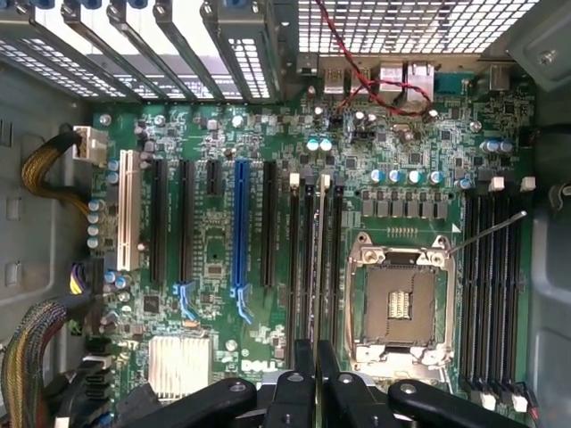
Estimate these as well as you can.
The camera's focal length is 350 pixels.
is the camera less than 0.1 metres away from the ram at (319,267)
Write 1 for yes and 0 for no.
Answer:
0
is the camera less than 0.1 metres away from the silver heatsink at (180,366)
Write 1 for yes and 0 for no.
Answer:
0
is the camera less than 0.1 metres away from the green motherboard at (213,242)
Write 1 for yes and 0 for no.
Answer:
0
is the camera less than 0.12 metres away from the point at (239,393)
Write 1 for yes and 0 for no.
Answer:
1
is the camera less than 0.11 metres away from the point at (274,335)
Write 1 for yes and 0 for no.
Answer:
0
